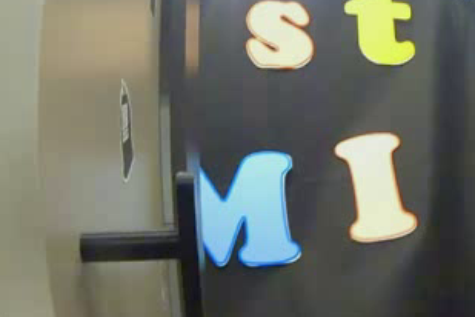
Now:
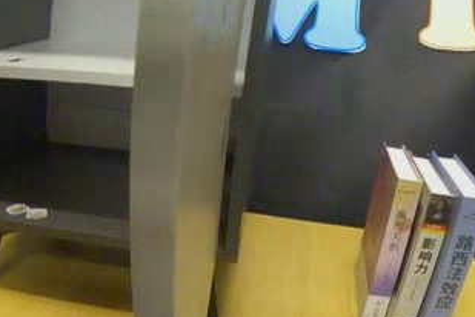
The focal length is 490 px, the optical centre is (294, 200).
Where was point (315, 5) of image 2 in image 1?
[243, 221]
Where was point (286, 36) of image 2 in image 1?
[221, 258]
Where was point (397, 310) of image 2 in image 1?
out of view
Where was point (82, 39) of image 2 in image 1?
hidden
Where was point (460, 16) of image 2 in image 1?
[386, 200]
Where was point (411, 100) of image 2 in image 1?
[356, 299]
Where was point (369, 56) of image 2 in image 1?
[306, 262]
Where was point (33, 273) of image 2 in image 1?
out of view
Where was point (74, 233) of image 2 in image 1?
out of view
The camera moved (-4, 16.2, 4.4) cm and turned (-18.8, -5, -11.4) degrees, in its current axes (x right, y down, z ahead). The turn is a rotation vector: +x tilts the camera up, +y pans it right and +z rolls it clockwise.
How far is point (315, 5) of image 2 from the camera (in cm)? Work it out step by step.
In image 1: (243, 221)
Lens distortion: too large to triangulate
Estimated depth ≈ 97.7 cm
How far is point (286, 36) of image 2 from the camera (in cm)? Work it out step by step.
In image 1: (221, 258)
Lens distortion: too large to triangulate
Estimated depth ≈ 98.1 cm
